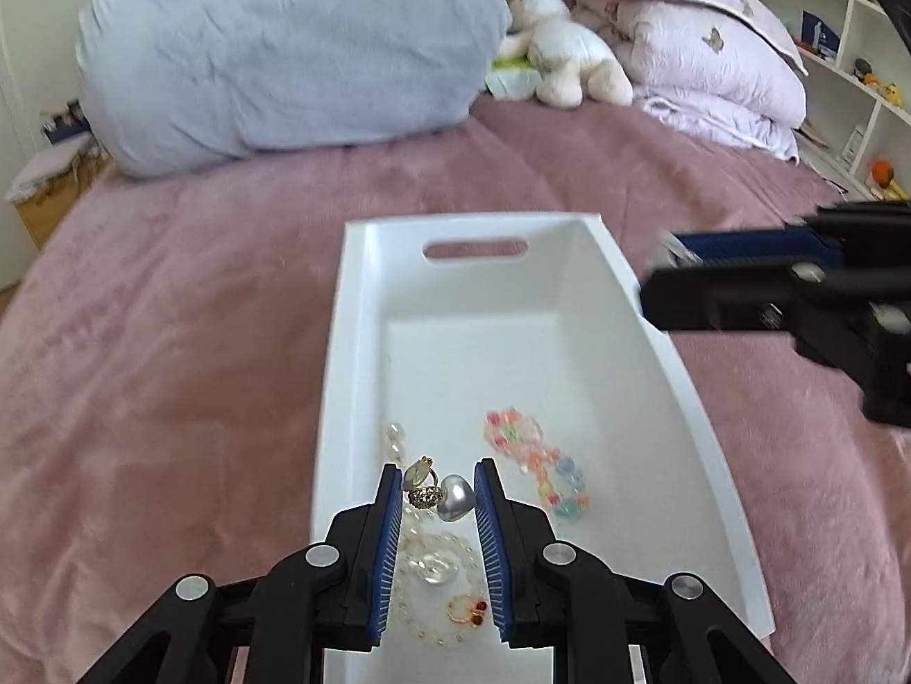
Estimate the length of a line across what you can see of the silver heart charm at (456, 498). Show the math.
Physical span ≈ 1.4 cm
Edge pixels: (452, 521), (461, 475)
Span in pixels = √((461 - 452)² + (521 - 475)²) = 47 px
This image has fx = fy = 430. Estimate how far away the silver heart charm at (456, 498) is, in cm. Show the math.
Depth = focal length · physical span / span in pixels = 430 · 1.4 / 47 = 12.8 cm
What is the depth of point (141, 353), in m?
0.30
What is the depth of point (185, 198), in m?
0.46
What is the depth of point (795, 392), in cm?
27.6
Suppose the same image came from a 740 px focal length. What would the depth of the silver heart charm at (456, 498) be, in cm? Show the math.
Depth = focal length · physical span / span in pixels = 740 · 1.4 / 47 = 22.0 cm
